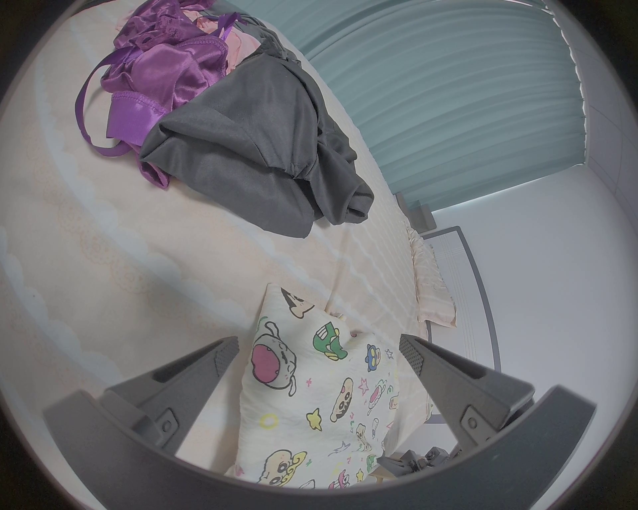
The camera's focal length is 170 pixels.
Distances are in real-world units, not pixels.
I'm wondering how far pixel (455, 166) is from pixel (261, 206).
Taking depth into account, pixel (261, 206) and pixel (455, 166) are 176.8 centimetres apart.
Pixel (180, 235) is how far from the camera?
Pixel (180, 235) sits 10.6 centimetres from the camera.
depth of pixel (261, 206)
The estimated depth of pixel (261, 206) from the camera is 15.3 centimetres.
